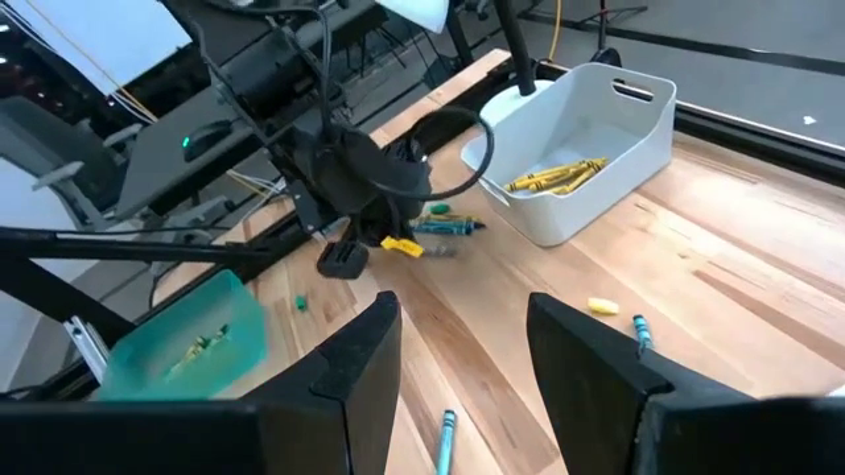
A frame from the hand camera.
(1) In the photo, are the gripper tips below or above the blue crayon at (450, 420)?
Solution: above
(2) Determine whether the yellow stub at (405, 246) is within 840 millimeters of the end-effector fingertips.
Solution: yes
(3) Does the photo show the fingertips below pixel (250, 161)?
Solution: yes
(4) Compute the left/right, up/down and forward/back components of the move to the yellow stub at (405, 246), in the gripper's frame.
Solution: 39 millimeters left; 125 millimeters down; 357 millimeters forward
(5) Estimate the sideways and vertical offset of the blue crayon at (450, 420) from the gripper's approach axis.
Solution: 6 millimeters right; 214 millimeters down
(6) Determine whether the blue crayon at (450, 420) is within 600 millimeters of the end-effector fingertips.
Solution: yes
